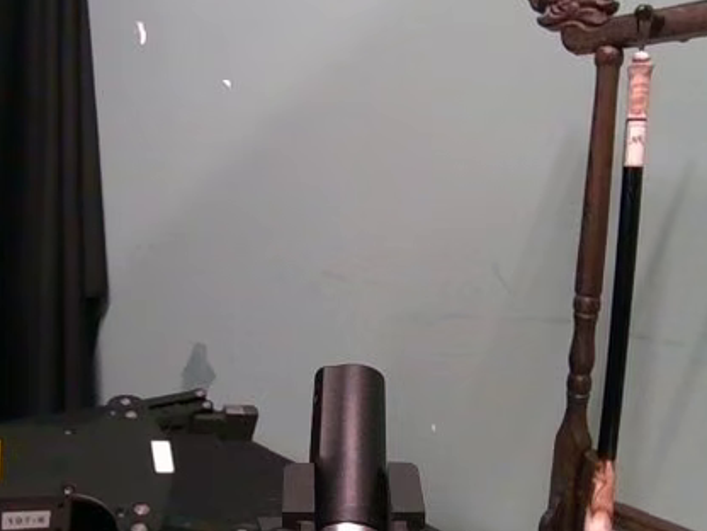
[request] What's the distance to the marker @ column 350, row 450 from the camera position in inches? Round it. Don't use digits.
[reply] Seven inches.
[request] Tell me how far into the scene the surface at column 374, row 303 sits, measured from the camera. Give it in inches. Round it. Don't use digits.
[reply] Twenty-three inches.
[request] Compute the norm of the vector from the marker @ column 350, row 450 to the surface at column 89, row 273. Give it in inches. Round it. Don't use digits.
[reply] Thirty-three inches.
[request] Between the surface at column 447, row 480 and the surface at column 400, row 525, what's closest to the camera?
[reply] The surface at column 400, row 525.
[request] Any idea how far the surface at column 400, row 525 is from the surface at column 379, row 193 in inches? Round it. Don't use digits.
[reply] Seventeen inches.
